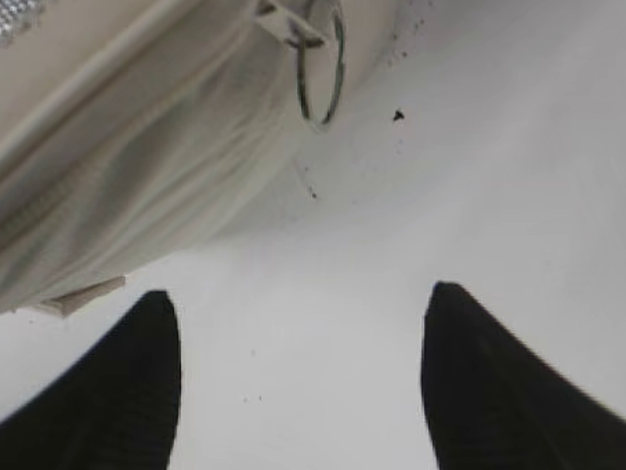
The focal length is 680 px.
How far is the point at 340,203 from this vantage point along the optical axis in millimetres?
222

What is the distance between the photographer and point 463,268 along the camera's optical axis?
0.702ft

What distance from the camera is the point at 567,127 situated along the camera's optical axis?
0.670ft

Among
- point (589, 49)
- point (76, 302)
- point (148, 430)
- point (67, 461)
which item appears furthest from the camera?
point (589, 49)

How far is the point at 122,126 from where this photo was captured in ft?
0.329

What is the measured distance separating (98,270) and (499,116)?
0.129m

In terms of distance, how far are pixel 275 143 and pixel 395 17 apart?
6.3 cm

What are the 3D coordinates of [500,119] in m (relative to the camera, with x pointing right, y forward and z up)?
(0.058, 0.208, 0.036)

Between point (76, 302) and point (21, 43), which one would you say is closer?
point (21, 43)

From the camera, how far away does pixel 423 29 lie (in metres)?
0.212

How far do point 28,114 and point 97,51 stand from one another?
13 millimetres

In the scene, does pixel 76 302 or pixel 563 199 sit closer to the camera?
pixel 76 302

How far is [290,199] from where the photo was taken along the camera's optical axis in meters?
0.226

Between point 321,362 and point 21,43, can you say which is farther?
point 321,362

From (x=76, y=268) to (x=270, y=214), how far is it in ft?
0.336

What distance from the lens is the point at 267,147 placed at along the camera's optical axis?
0.596 ft

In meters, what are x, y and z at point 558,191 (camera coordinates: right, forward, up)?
(0.074, 0.206, 0.013)

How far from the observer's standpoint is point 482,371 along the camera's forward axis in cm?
9.0

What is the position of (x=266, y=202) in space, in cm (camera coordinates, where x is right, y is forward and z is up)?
(-1.6, 22.7, 1.1)

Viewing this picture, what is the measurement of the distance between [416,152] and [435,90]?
0.80 inches

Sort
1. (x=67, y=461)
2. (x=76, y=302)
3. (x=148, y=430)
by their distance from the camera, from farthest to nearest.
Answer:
(x=76, y=302)
(x=148, y=430)
(x=67, y=461)

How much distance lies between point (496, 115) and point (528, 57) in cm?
2.0

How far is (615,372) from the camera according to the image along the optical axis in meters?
0.206
